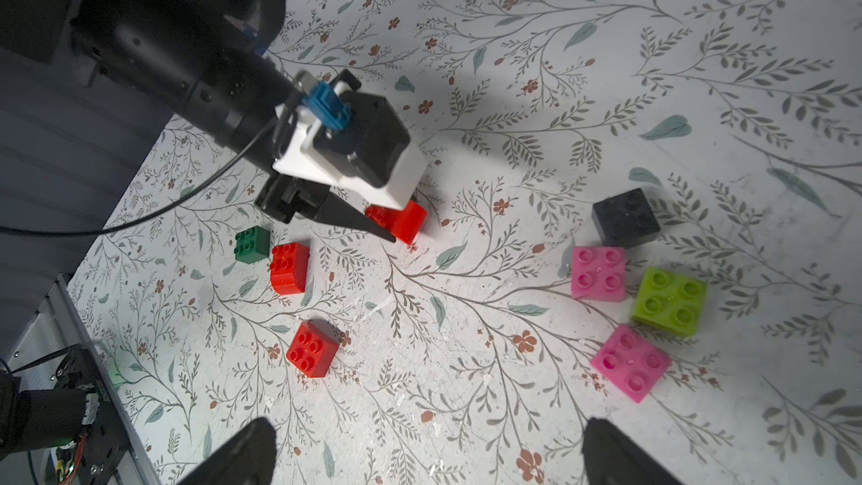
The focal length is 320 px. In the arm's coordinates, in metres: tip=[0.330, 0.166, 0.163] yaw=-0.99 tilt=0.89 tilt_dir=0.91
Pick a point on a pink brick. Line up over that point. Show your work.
Pink brick: pixel (631, 362)
Where the gripper would land: (512, 407)
Offset right in the image ~ 0.076 m
Offset up in the image ~ 0.027 m
Image right, in the arm's axes = (cos(yaw), sin(yaw)) = (cos(-0.99), sin(-0.99)) = (0.549, -0.836)
Image up, in the arm's axes = (-sin(yaw), cos(yaw)) = (0.836, 0.549)
Move = offset right * image right + offset up * image up = 0.076 * (0.549, -0.836) + 0.027 * (0.836, 0.549) = (0.064, -0.049) m
New position = tip + move = (0.330, 0.166) + (0.064, -0.049) = (0.394, 0.117) m
Length of the move = sqrt(0.064**2 + (-0.049)**2) = 0.081 m
Lined up before the move (within 0.02 m)? 0.081 >= 0.02, so no
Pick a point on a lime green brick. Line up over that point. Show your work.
Lime green brick: pixel (669, 303)
Where the gripper would land: (512, 407)
Offset right in the image ~ 0.101 m
Offset up in the image ~ 0.058 m
Image right, in the arm's axes = (cos(yaw), sin(yaw)) = (cos(-0.99), sin(-0.99)) = (0.549, -0.836)
Image up, in the arm's axes = (-sin(yaw), cos(yaw)) = (0.836, 0.549)
Move = offset right * image right + offset up * image up = 0.101 * (0.549, -0.836) + 0.058 * (0.836, 0.549) = (0.104, -0.053) m
New position = tip + move = (0.330, 0.166) + (0.104, -0.053) = (0.434, 0.113) m
Length of the move = sqrt(0.104**2 + (-0.053)**2) = 0.117 m
Lined up before the move (within 0.02 m)? 0.117 >= 0.02, so no
